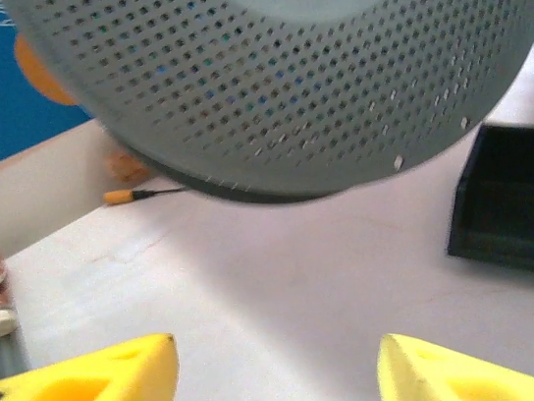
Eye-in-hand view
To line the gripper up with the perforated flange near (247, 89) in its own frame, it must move 53 mm up.
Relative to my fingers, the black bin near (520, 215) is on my right.
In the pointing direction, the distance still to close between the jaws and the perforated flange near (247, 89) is 54 mm.
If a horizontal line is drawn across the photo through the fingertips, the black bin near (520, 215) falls above it.
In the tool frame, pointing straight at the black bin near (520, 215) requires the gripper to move down.
